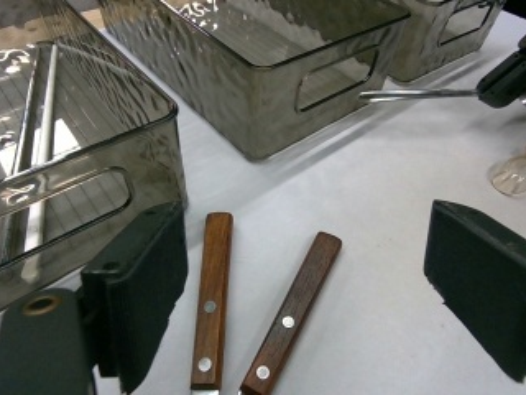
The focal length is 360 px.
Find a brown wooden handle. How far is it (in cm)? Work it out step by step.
Location: (207, 356)
Edge pixels: (199, 300), (225, 302)
Apparent span = √((225 - 199)² + (302 - 300)²) = 26 px
Real span ≈ 1.3 cm
Distance from the camera = focal length · real span / apparent span = 360 · 1.3 / 26 = 18.0 cm
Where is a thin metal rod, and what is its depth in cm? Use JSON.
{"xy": [43, 150], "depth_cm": 24.6}
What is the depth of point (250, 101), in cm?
22.1
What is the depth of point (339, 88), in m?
0.321
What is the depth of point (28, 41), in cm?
33.0
